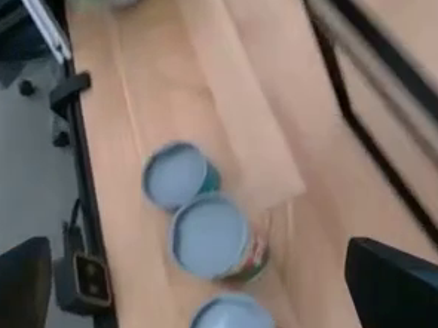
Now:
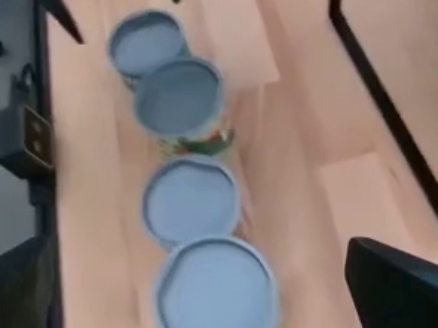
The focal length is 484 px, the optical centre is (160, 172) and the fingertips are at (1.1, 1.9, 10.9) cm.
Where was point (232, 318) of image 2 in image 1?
out of view
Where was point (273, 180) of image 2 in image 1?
[313, 295]
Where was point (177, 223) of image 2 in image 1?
out of view
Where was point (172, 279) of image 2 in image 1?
out of view
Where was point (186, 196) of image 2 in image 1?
out of view
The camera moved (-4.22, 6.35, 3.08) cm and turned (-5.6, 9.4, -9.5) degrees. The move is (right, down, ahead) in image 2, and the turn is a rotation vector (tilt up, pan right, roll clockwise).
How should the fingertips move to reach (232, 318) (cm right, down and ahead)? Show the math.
Same point in image 1: out of view, so can't triangulate
Estimated depth ~ 24.1 cm
Right of the camera = (x - centre x) * depth / focal length = (232 - 160) * 24.1 / 484 = 3.6 cm
Down from the camera = (y - centre y) * depth / focal length = (318 - 172) * 24.1 / 484 = 7.3 cm
From the fingertips = (right, down, depth) - fingertips = (3.6, 7.3, 24.1) - (1.1, 1.9, 10.9) = (2.5, 5.4, 13.2) cm
Would closing now pinch that exact spot? no
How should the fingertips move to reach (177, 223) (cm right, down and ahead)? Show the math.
Same point in image 1: out of view, so can't triangulate
Estimated depth ~ 29.8 cm
Right of the camera = (x - centre x) * depth / focal length = (177 - 160) * 29.8 / 484 = 1.0 cm
Down from the camera = (y - centre y) * depth / focal length = (223 - 172) * 29.8 / 484 = 3.1 cm
From the fingertips = (right, down, depth) - fingertips = (1.0, 3.1, 29.8) - (1.1, 1.9, 10.9) = (-0.1, 1.2, 18.9) cm
Would closing now pinch that exact spot? no
